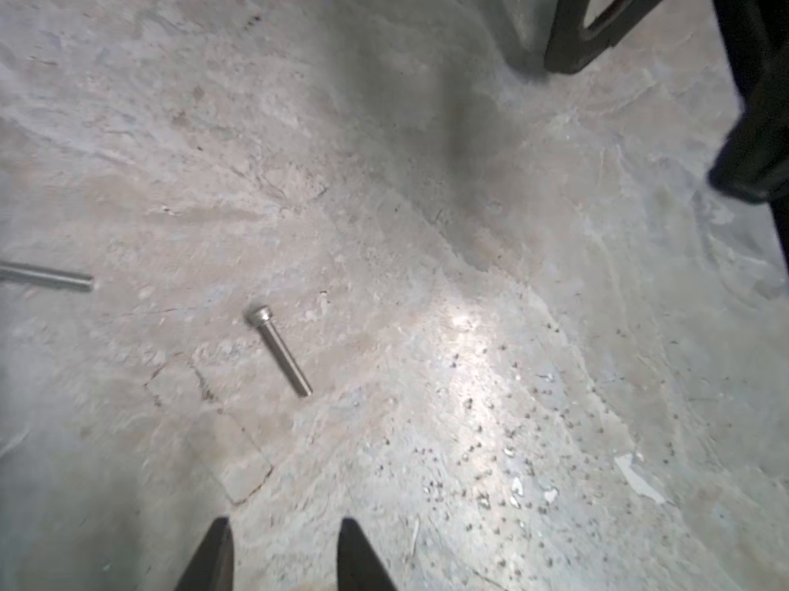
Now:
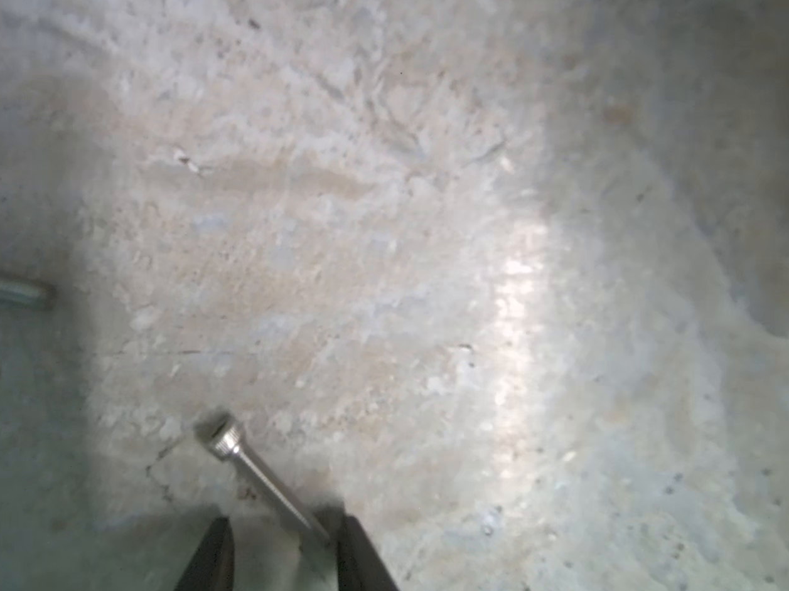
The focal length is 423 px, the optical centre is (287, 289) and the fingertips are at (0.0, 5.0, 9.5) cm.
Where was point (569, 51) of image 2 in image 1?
[348, 150]
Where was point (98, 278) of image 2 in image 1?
[119, 273]
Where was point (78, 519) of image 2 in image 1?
[99, 426]
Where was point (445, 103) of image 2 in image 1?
[294, 175]
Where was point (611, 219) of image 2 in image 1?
[384, 221]
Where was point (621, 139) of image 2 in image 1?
[380, 185]
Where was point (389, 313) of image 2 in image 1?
[280, 278]
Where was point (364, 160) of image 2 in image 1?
[258, 203]
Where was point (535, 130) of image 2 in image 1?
[339, 184]
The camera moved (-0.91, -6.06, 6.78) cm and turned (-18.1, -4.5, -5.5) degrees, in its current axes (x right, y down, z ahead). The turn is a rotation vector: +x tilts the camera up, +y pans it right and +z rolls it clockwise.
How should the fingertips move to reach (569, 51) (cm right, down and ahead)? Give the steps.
Match in image 1: (348, 150)
Lens distortion: small
Corrected for the turn = (348, 150) rotated by (18.1, 4.5, 5.5) degrees = (420, -16)
Shift in x = 420 - 569 = -149 px
Pixels from centre = 420 - 287 = 133 px
Depth = (focal length * move right - pixels from centre * move ahead) / shift = (423 * (-0.91) - 133 * 6.78) / (-149) = (-384.93 - 901.74) / (-149) = -1286.67 / (-149) = 8.6 cm
Right of the camera: about 5.8 cm
Down from the camera: about -4.6 cm
Offset = (right, down, depth) - fingertips = (5.8, -4.6, 8.6) - (0.0, 5.0, 9.5) = (5.8, -9.6, -0.9) cm
If I closed now, would that point be between the fingertips? no
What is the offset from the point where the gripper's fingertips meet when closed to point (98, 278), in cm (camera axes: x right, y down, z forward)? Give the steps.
Match in image 1: (119, 273)
Lens distortion: small
Corrected for the turn = (119, 273) rotated by (18.1, 4.5, 5.5) degrees = (155, 120)
Shift in y = 120 - 278 = -158 px
Pixels from centre = 120 - 289 = -169 px
Depth = (focal length * move down - pixels from centre * move ahead) / shift = (423 * (-6.06) - (-169) * 6.78) / (-158) = (-2563.38 - (-1145.82)) / (-158) = -1417.56 / (-158) = 9.0 cm
Right of the camera = (x - centre x) * depth / focal length = (98 - 287) * 9.0 / 423 = -4.0 cm
Down from the camera = (y - centre y) * depth / focal length = (278 - 289) * 9.0 / 423 = -0.2 cm
Offset = (right, down, depth) - fingertips = (-4.0, -0.2, 9.0) - (0.0, 5.0, 9.5) = (-4.0, -5.2, -0.5) cm
If I closed now, would that point be between the fingertips? no
